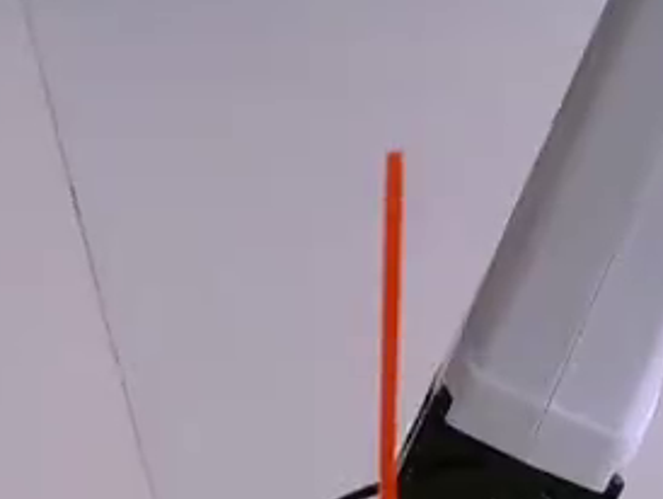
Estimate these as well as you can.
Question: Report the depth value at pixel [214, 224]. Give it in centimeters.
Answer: 82.1 centimeters

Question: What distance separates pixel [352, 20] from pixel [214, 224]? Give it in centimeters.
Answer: 20.6 centimeters

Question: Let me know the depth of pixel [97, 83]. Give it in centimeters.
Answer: 80.5 centimeters

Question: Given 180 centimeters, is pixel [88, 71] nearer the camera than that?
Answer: Yep

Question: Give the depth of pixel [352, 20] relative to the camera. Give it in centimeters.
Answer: 77.0 centimeters

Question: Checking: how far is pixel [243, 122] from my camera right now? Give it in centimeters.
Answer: 79.9 centimeters

